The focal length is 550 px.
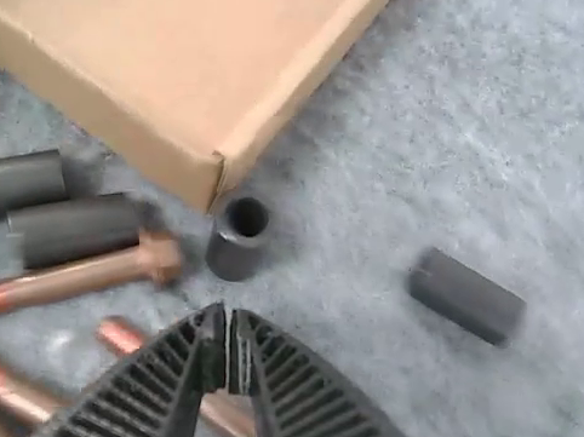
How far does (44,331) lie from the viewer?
0.504 feet

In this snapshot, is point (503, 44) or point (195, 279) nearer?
point (195, 279)

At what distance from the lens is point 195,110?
191 mm

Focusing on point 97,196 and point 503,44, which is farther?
point 503,44

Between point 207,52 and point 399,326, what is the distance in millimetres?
117

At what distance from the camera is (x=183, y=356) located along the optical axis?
0.112 m

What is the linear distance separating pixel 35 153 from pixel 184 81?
0.059m

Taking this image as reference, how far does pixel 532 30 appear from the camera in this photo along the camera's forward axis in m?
0.245

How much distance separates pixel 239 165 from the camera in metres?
0.151

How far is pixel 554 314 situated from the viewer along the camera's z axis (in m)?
0.191

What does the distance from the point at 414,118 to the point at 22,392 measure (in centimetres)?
16.2

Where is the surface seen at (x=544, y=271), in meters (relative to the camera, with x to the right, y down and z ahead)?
(0.087, 0.018, 0.197)

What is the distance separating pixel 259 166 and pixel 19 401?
0.103 m

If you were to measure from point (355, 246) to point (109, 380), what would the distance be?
0.107m

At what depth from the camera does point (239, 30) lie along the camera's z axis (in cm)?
20.7

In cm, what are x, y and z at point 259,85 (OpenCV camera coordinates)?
(-1.2, -4.8, 20.0)

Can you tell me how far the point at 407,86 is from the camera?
0.218 m

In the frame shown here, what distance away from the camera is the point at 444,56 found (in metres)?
0.229

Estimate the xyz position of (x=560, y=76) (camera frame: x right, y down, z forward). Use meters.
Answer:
(0.111, -0.059, 0.239)

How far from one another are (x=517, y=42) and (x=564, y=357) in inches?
5.17

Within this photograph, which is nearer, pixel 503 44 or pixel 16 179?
pixel 16 179
